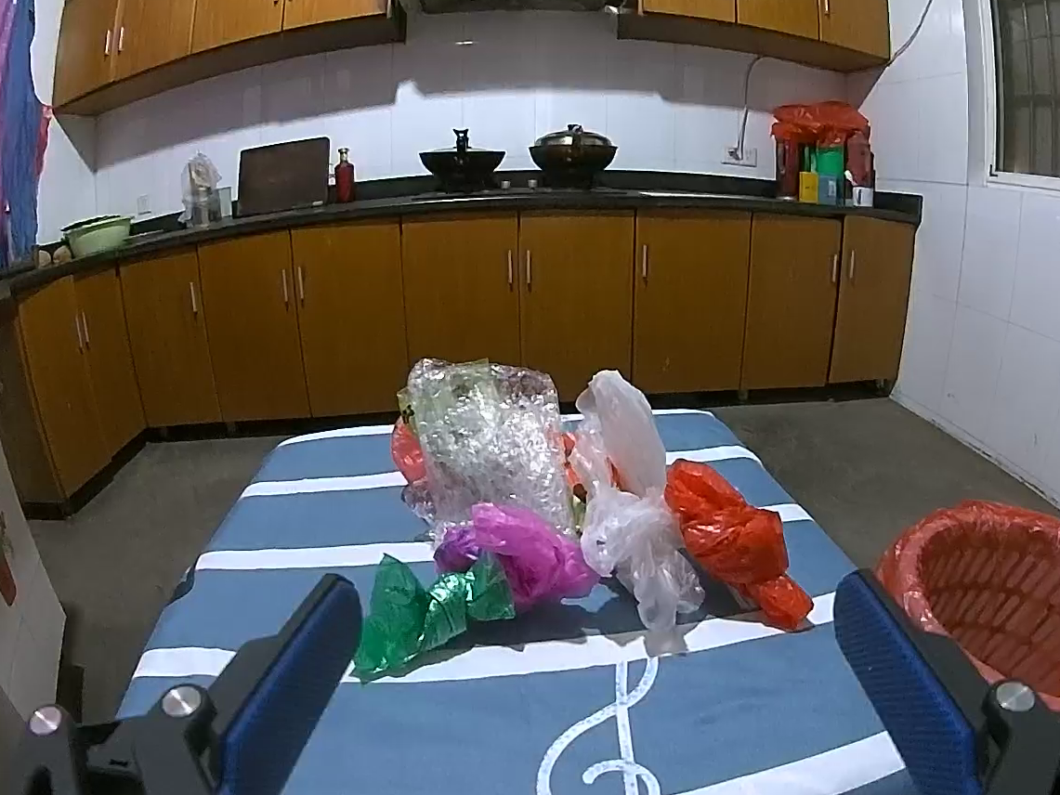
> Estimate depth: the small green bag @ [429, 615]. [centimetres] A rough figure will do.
33cm
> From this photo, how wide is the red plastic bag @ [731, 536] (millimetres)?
59mm
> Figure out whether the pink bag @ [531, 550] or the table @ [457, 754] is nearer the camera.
the table
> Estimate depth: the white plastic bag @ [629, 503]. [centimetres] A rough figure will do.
38cm
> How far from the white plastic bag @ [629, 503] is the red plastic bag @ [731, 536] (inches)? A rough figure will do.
3in
